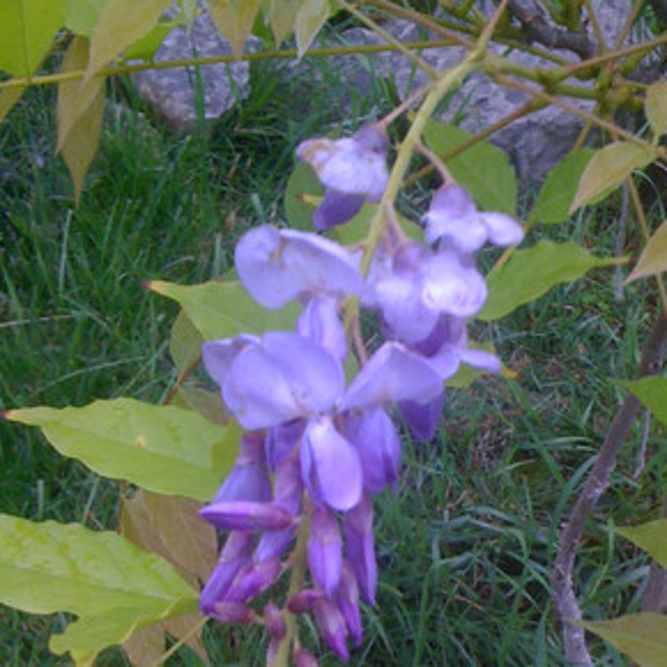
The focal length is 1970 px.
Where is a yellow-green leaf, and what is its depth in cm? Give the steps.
Position in the image: (141, 445)
Edges: (8, 415), (231, 463)
Apparent span = √((231 - 8)² + (463 - 415)²) = 228 px
Physical span ≈ 6.3 cm
Distance = focal length · physical span / apparent span = 1970 · 6.3 / 228 = 54.4 cm
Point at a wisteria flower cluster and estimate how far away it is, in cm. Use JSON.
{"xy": [325, 438], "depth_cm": 45.6}
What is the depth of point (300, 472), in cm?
46.6
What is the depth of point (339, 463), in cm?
45.5
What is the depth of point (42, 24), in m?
0.580
